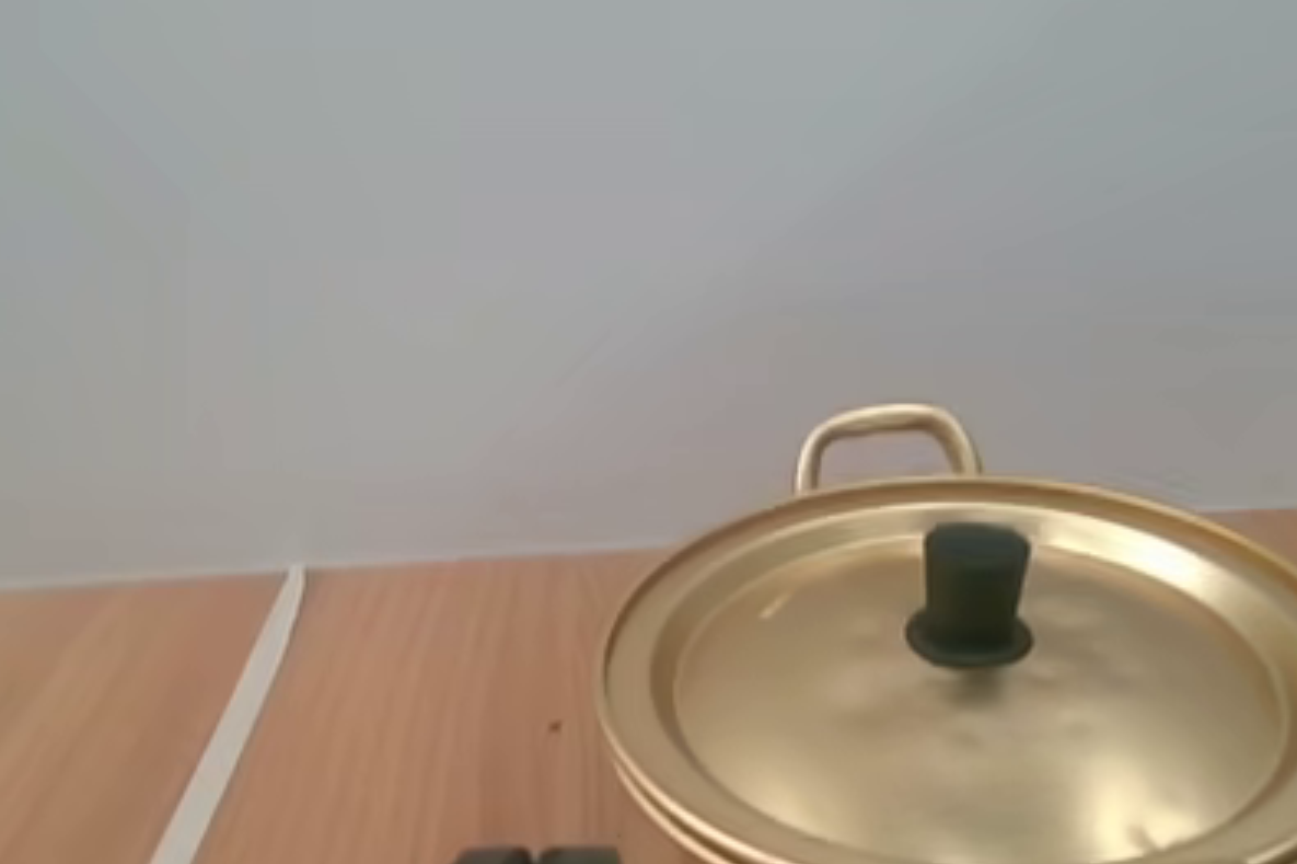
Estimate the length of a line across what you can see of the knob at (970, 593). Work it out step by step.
True size ~ 3.2 cm
Opposite edges: (970, 523), (970, 668)
Apparent size = 668 - 523 = 145 px
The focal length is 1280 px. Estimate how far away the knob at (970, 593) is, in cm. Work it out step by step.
Depth = focal length * true size / apparent size = 1280 * 3.2 / 145 = 28.2 cm
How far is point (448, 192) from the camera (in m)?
0.434
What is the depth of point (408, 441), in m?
0.482
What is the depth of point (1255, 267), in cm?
45.7
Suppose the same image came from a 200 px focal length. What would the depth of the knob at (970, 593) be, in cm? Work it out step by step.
Depth = focal length * true size / apparent size = 200 * 3.2 / 145 = 4.4 cm
